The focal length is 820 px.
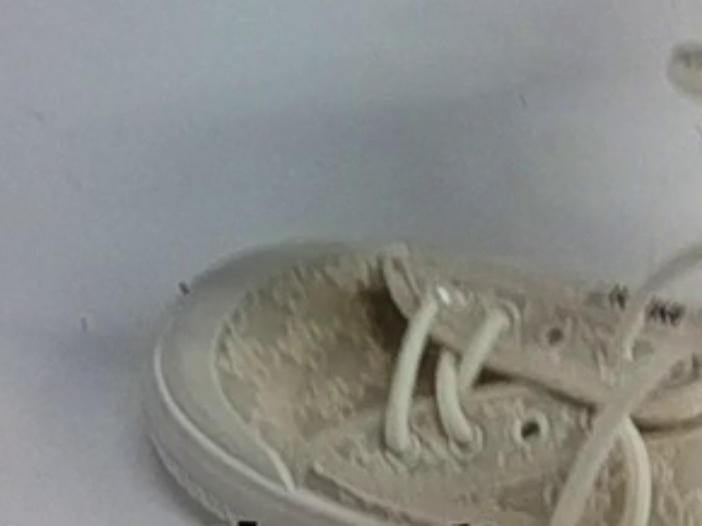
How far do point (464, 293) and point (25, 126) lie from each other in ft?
0.91

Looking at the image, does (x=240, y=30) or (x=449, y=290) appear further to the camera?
(x=240, y=30)

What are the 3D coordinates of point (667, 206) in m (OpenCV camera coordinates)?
(0.113, -0.018, 0.279)

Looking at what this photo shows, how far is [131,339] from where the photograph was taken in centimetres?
30.1

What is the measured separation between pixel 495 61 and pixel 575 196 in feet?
0.28

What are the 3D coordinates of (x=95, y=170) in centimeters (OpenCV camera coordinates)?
(-11.8, -4.1, 36.5)

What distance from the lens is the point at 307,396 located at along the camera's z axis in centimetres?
22.5

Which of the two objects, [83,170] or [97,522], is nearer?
[97,522]

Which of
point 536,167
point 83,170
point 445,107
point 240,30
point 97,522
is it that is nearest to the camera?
point 97,522

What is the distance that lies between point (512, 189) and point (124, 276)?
15.6 cm

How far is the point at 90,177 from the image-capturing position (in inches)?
14.29

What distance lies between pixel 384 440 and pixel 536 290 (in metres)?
0.06

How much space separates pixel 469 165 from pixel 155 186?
135 mm

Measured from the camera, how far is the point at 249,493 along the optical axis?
209 mm

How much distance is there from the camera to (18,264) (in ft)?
1.11

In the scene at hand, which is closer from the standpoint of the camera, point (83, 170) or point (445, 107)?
point (445, 107)

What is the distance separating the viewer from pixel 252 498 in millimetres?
209

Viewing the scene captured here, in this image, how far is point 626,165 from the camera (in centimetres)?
29.5

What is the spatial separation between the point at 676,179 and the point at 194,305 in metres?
0.18

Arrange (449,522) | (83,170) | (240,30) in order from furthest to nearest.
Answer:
(240,30) → (83,170) → (449,522)

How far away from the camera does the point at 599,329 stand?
0.651 feet

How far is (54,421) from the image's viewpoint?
284 millimetres

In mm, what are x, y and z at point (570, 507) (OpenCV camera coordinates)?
(46, 54, 168)
